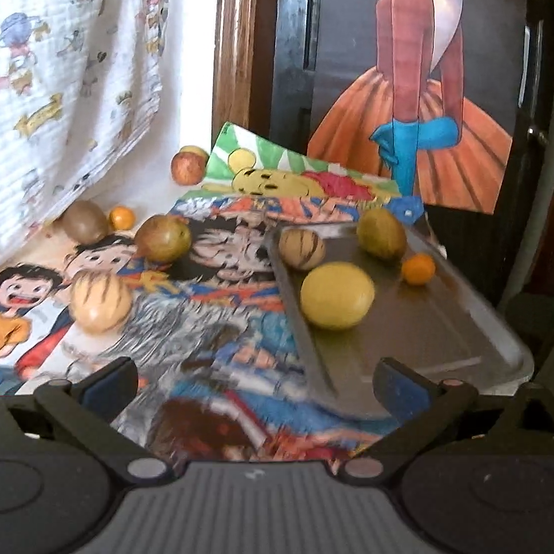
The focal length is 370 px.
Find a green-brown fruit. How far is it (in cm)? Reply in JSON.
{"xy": [381, 234], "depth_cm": 39.2}
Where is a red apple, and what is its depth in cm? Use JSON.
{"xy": [188, 167], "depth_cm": 60.8}
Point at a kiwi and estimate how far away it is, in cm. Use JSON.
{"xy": [84, 222], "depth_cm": 39.2}
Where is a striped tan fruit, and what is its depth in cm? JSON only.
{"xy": [301, 249], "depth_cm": 36.7}
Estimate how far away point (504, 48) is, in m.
0.687
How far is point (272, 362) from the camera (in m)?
0.260
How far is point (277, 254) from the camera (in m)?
0.393
